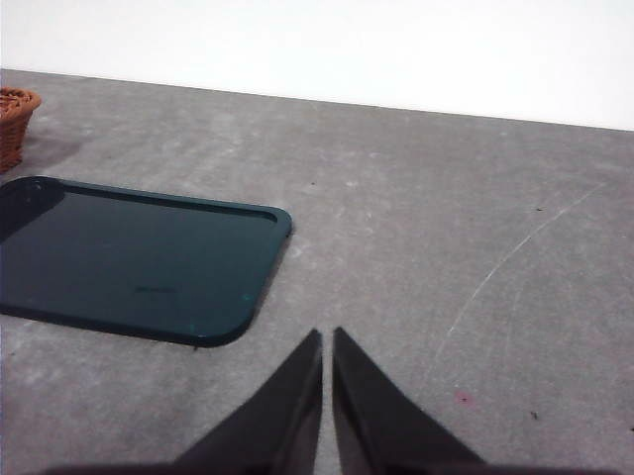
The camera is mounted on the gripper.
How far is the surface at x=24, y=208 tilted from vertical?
90 degrees.
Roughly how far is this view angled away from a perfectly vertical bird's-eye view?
57 degrees.
